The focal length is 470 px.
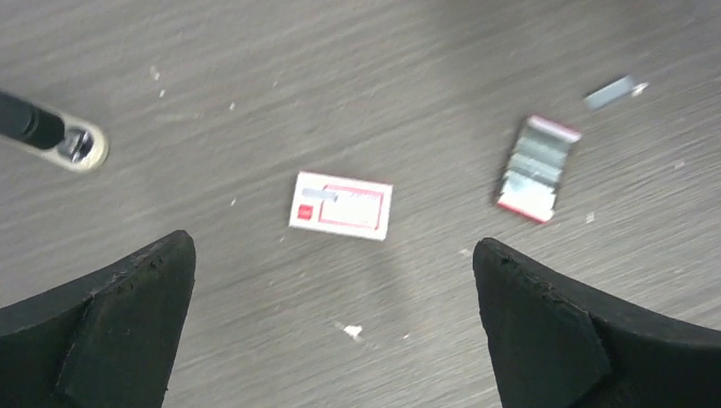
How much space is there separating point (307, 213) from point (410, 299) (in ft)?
0.316

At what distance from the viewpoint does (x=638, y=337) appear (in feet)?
0.231

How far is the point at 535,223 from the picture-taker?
1.130 ft

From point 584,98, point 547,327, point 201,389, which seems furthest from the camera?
point 584,98

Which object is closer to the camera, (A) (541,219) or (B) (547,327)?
(B) (547,327)

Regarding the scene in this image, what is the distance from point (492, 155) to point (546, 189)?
0.045 m

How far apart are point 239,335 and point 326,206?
0.111 m

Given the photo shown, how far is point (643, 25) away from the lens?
0.361 metres

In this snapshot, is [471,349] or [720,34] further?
[720,34]

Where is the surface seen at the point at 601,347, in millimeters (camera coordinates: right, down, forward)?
(39, 23, 79)

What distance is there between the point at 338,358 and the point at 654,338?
0.284 metres

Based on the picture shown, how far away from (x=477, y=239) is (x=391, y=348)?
0.326 ft

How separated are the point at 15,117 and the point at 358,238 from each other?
0.235 m

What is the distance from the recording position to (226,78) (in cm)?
35.0

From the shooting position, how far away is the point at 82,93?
1.136 feet

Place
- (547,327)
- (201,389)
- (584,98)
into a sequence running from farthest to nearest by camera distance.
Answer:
(584,98)
(201,389)
(547,327)

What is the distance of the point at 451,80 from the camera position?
0.354 m

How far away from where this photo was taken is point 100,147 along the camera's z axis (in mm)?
335

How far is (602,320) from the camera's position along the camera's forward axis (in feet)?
0.267

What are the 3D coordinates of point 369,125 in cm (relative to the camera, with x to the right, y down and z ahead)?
(0.7, -5.9, 34.9)

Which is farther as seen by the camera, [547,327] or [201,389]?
[201,389]

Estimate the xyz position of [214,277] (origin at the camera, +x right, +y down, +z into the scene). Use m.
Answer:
(-0.106, 0.054, 0.336)

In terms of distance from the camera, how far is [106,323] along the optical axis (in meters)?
0.090
